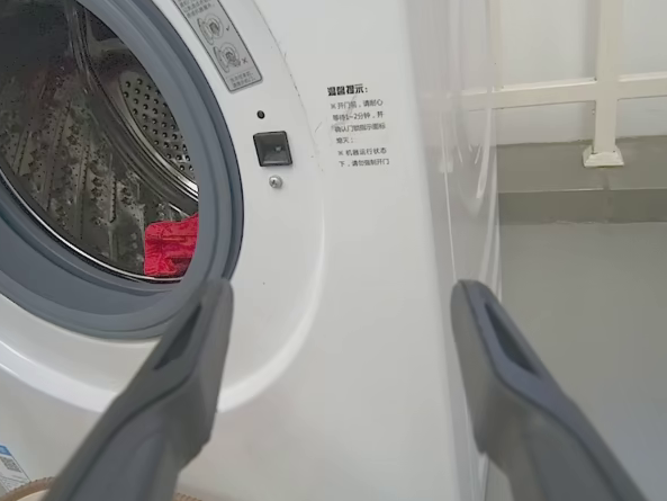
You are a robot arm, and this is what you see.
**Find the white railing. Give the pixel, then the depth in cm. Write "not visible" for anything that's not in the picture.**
(605,85), 97 cm

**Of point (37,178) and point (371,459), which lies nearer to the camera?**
Of point (37,178) and point (371,459), the camera is closer to point (371,459).

